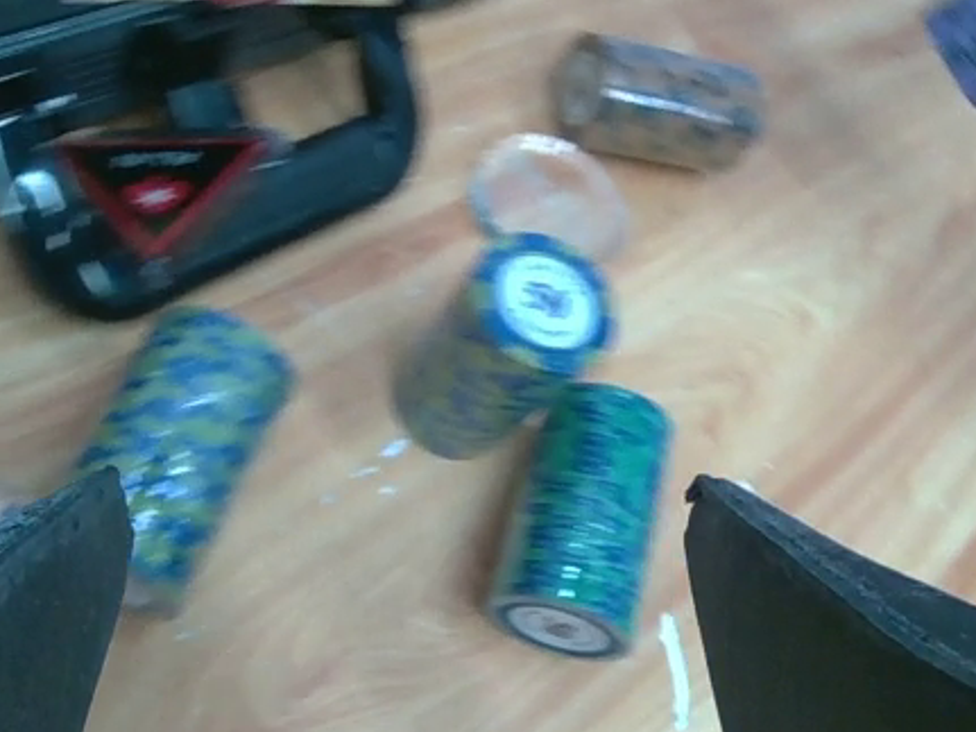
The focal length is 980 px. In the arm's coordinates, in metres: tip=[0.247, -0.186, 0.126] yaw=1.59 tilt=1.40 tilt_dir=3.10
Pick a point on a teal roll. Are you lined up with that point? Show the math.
Teal roll: at (569, 585)
Spot straight below the gripper: (253, 658)
Error right in the image ~ 0.071 m
Error up in the image ~ 0.017 m
Image right, in the arm's axes = (cos(yaw), sin(yaw)) = (cos(1.59), sin(1.59)) = (-0.019, 1.000)
Image up, in the arm's axes = (-sin(yaw), cos(yaw)) = (-1.000, -0.019)
Move = error right * image right + error up * image up = 0.071 * (-0.019, 1.000) + 0.017 * (-1.000, -0.019) = (-0.018, 0.071) m
New position = tip + move = (0.247, -0.186) + (-0.018, 0.071) = (0.229, -0.115) m
Length of the move = sqrt((-0.018)**2 + 0.071**2) = 0.073 m
Lined up (within 0.02 m)? 0.073 >= 0.02, so no
